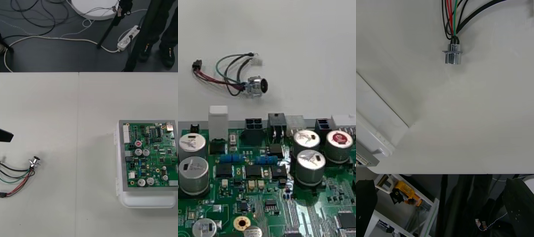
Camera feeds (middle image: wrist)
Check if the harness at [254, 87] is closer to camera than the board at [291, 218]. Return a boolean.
false

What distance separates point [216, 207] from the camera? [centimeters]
It's roughly 21.1 centimeters from the lens.

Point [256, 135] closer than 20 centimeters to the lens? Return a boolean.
false

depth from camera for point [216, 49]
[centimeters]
70.6 centimeters from the camera.

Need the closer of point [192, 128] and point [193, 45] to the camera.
I'd say point [192, 128].

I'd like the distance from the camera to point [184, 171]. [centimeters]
I'd estimate 20.9 centimeters.

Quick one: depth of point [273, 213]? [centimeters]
It's roughly 21.0 centimeters from the lens.

